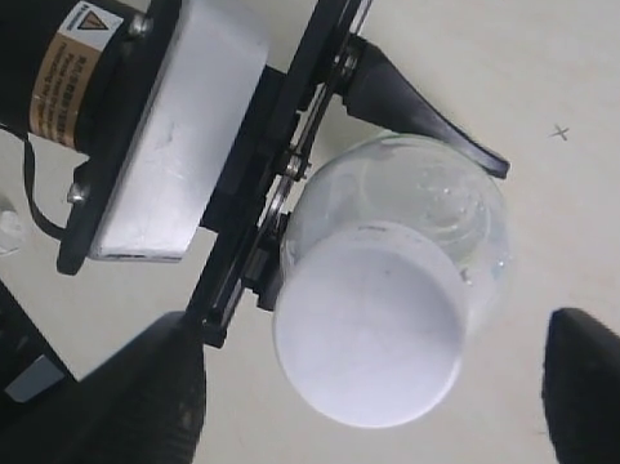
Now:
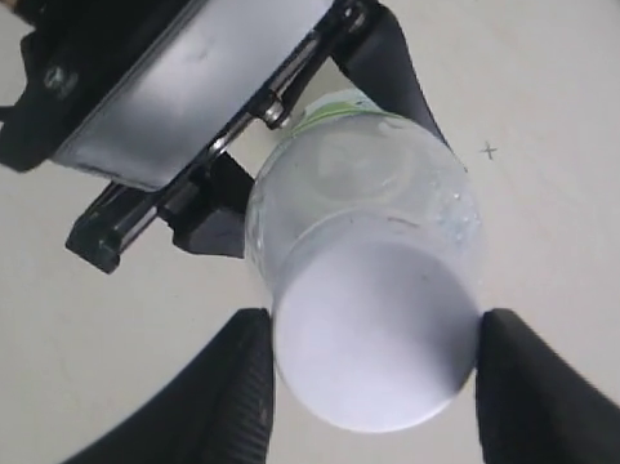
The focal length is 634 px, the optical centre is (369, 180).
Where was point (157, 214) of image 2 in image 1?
[243, 285]
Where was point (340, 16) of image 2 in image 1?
[331, 64]
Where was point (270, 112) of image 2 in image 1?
[290, 167]
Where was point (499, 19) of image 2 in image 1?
[531, 7]
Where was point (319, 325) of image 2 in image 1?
[306, 335]
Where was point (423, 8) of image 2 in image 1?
[454, 24]
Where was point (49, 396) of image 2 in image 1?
out of view
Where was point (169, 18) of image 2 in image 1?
[137, 117]
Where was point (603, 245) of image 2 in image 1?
out of view
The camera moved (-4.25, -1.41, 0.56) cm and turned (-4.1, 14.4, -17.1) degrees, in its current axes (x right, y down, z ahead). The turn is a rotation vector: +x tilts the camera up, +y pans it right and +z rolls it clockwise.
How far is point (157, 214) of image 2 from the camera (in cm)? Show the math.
Match in image 1: (243, 285)
Lens distortion: small
Without the rotation = (243, 285) rotated by (4.1, -14.4, 17.1) degrees = (47, 177)
Shift in x = 47 − 157 = -110 px
Pixels from centre = 47 − 369 = -322 px
Depth = (focal length × move right − pixels from centre × move ahead) / shift = (634 × (-4.25) − (-322) × 0.56) / (-110) = (-2694.5 − (-180.32)) / (-110) = -2514.18 / (-110) = 22.9 cm
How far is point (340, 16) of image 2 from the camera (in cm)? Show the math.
Match in image 1: (331, 64)
Lens distortion: small
Without the rotation = (331, 64) rotated by (4.1, -14.4, 17.1) degrees = (211, -20)
Shift in x = 211 − 340 = -129 px
Pixels from centre = 211 − 369 = -158 px
Depth = (focal length × move right − pixels from centre × move ahead) / shift = (634 × (-4.25) − (-158) × 0.56) / (-129) = (-2694.5 − (-88.48)) / (-129) = -2606.02 / (-129) = 20.2 cm
